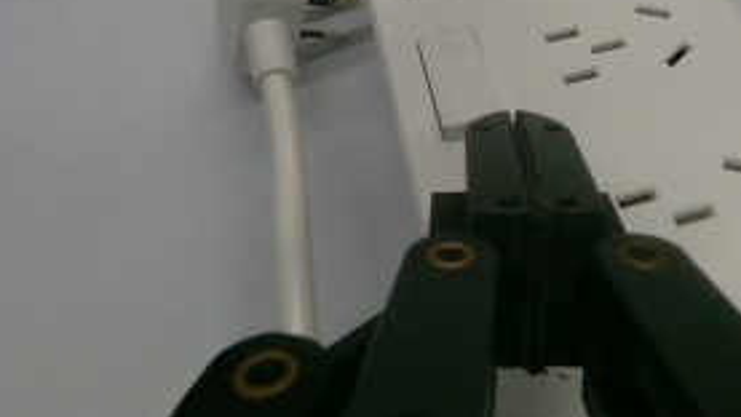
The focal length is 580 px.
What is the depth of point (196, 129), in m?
0.16
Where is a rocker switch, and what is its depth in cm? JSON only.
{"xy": [461, 84], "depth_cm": 13.1}
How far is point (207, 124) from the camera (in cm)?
16.3
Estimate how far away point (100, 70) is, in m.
0.18
